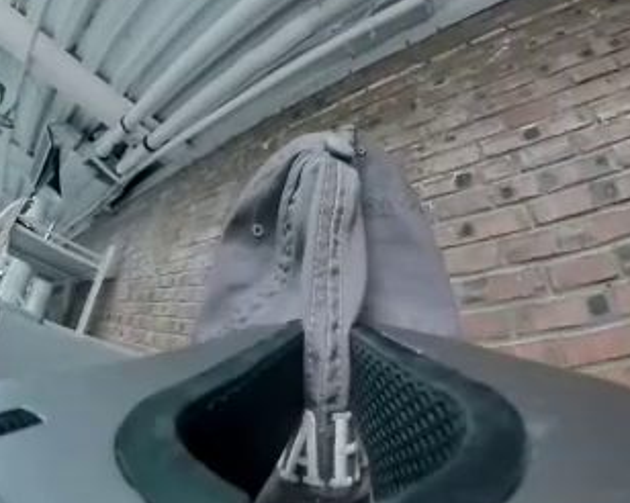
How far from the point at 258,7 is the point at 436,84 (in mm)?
631

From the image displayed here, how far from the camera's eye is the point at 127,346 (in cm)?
124.3

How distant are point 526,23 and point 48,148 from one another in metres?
2.951

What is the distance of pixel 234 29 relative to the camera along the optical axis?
2.838ft

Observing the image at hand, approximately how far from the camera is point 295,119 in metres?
1.156

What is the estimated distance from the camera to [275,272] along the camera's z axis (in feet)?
0.450

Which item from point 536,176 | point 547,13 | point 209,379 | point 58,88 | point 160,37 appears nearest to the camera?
point 209,379

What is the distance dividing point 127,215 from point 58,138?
80.6 centimetres

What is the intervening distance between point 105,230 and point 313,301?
113.36 inches

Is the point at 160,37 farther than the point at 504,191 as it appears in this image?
Yes

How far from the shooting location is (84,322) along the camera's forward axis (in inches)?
62.84

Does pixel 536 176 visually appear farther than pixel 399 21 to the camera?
No

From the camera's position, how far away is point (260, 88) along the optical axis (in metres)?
1.083

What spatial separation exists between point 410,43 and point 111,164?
2.008 meters

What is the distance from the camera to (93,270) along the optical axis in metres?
1.711

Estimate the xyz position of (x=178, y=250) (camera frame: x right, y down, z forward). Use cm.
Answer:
(-58.5, 1.3, 129.3)

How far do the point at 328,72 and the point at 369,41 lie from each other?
0.207 metres

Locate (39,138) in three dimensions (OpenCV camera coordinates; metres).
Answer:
(-2.636, -0.902, 2.222)

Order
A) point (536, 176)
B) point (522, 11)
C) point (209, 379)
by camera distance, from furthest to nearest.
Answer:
1. point (522, 11)
2. point (536, 176)
3. point (209, 379)

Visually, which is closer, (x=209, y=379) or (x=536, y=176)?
(x=209, y=379)

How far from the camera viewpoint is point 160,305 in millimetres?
1200

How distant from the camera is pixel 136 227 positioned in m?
1.822

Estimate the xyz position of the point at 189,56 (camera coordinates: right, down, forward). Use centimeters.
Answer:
(-50.7, -73.4, 98.5)
